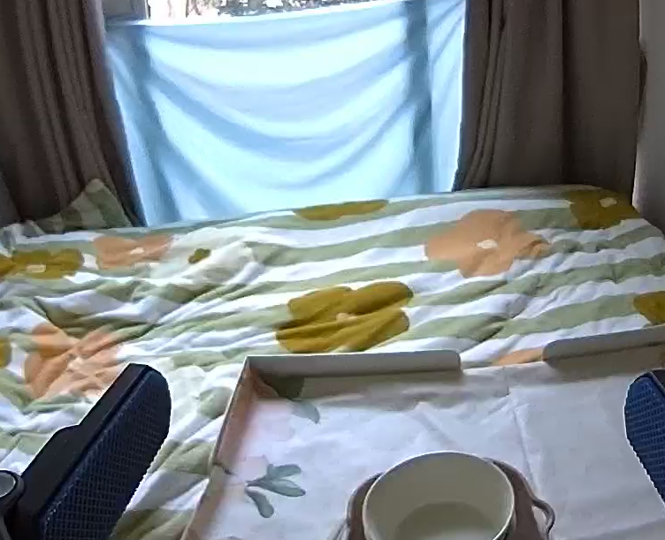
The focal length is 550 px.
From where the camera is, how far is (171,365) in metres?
1.048

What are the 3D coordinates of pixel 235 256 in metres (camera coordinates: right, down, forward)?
(-0.240, -0.031, 1.342)

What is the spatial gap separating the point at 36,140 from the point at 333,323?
1.258 metres

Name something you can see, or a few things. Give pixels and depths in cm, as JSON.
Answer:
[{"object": "table", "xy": [578, 419], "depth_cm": 55.7}]

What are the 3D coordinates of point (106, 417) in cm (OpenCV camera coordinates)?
(-4.3, 2.8, 9.4)

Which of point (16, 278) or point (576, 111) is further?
point (576, 111)

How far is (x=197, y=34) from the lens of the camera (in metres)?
1.601

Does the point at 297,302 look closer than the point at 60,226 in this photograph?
Yes

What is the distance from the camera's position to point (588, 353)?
633 millimetres

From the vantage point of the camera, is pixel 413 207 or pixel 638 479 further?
pixel 413 207

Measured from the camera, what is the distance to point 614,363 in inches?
24.28

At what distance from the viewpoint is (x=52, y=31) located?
1431 millimetres

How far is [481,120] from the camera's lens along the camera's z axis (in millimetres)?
1558

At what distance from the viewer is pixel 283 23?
5.224ft

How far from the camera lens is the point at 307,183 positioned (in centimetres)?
181.9

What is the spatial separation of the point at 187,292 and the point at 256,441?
2.335 ft

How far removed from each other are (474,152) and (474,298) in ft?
2.166

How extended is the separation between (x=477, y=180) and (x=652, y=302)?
2.532ft
